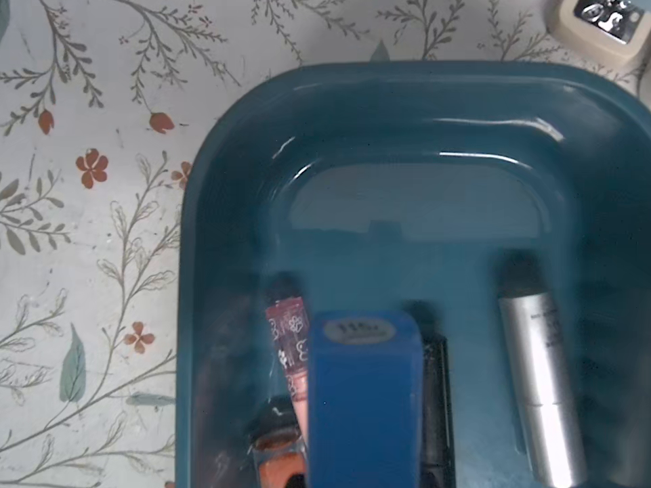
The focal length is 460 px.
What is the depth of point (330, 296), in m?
0.210
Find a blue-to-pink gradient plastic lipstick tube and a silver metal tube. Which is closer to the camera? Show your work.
Blue-to-pink gradient plastic lipstick tube: at (364, 394), depth ≈ 7.4 cm
Silver metal tube: at (544, 389), depth ≈ 18.6 cm
Comparison: 7.4 < 18.6
Closer to the camera: blue-to-pink gradient plastic lipstick tube
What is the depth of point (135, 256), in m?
0.218
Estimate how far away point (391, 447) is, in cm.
7.5
